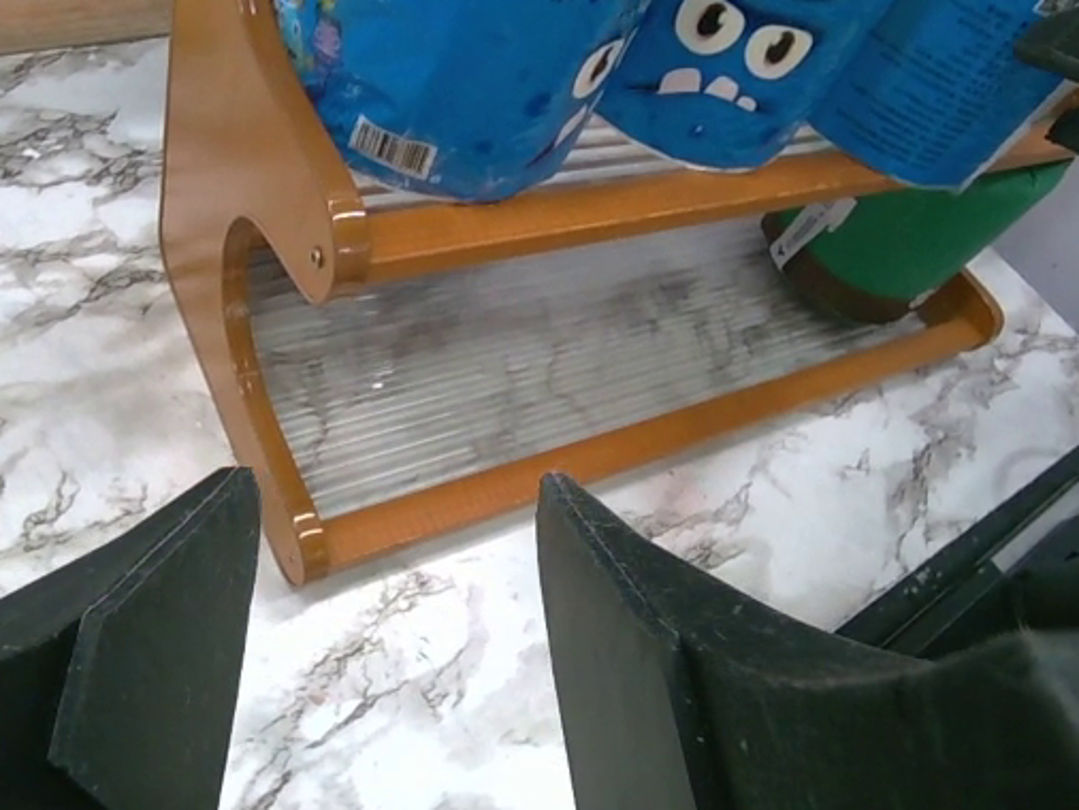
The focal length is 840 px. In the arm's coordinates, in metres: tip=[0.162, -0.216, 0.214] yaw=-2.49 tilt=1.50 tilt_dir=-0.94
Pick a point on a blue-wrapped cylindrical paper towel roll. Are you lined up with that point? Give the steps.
Blue-wrapped cylindrical paper towel roll: at (461, 5)
Where the gripper would land, going straight down: (244, 744)
Offset right in the picture ≈ 0.009 m
Offset up in the picture ≈ 0.126 m
Picture right, in the arm's axes = (cos(yaw), sin(yaw)) = (cos(-2.49), sin(-2.49)) = (-0.795, -0.606)
Picture up, in the arm's axes = (-sin(yaw), cos(yaw)) = (0.606, -0.795)
Move = offset right × picture right + offset up × picture up = 0.009 × (-0.795, -0.606) + 0.126 × (0.606, -0.795) = (0.069, -0.106) m
Target = tip + move = (0.162, -0.216) + (0.069, -0.106) = (0.231, -0.322) m
Length of the move = √(0.069² + (-0.106)²) = 0.126 m
Lined up (within 0.02 m)? 0.126 ≥ 0.02, so no
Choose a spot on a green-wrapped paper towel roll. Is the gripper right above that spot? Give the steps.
Green-wrapped paper towel roll: at (868, 256)
Where the gripper would land, going straight down: (244, 744)
Offset right in the picture ≈ 0.314 m
Offset up in the picture ≈ 0.268 m
Picture right, in the arm's axes = (cos(yaw), sin(yaw)) = (cos(-2.49), sin(-2.49)) = (-0.795, -0.606)
Picture up, in the arm's axes = (-sin(yaw), cos(yaw)) = (0.606, -0.795)
Move = offset right × picture right + offset up × picture up = 0.314 × (-0.795, -0.606) + 0.268 × (0.606, -0.795) = (-0.087, -0.403) m
Target = tip + move = (0.162, -0.216) + (-0.087, -0.403) = (0.075, -0.619) m
Length of the move = √((-0.087)² + (-0.403)²) = 0.412 m
Lined up (within 0.02 m)? 0.412 ≥ 0.02, so no
